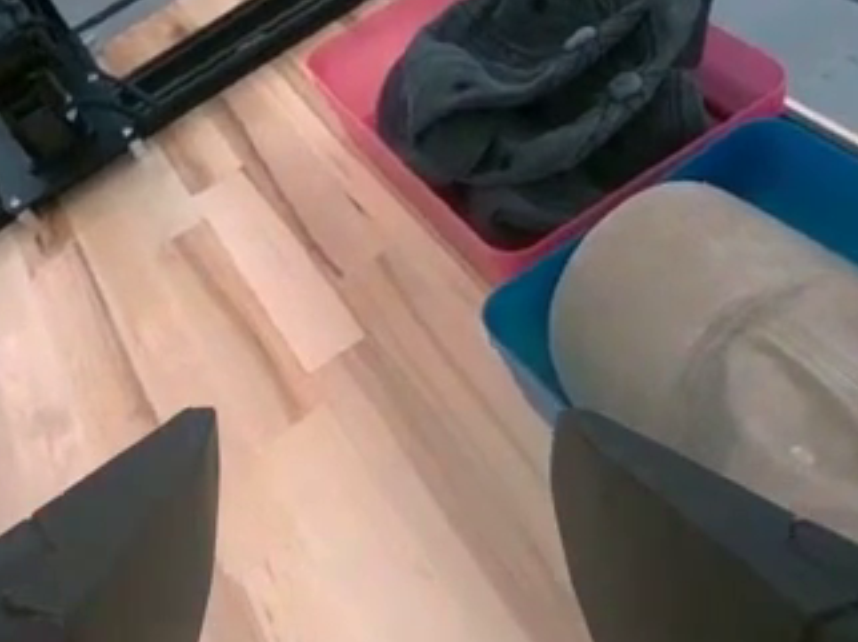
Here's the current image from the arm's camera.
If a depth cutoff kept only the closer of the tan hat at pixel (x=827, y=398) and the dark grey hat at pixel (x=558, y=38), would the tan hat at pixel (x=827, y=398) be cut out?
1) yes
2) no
2
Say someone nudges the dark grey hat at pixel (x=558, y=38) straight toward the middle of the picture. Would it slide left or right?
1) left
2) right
1
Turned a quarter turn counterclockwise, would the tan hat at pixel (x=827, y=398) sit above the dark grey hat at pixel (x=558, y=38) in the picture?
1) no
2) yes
2
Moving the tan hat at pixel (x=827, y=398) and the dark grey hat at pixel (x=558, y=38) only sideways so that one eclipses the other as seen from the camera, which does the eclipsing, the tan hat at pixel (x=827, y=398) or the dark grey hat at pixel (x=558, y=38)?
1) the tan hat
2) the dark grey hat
1
